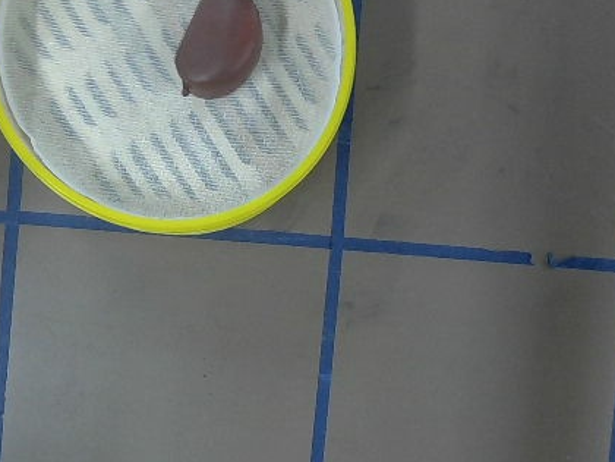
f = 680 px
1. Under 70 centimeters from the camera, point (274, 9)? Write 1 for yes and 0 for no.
1
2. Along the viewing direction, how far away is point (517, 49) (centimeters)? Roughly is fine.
That's 54 centimeters.
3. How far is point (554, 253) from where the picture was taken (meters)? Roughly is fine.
Estimated at 0.54 meters.
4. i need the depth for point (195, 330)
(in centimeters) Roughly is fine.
It's 51 centimeters away.
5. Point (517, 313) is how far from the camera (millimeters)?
539 millimeters.
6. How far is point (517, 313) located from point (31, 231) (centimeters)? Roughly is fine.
approx 38 centimeters
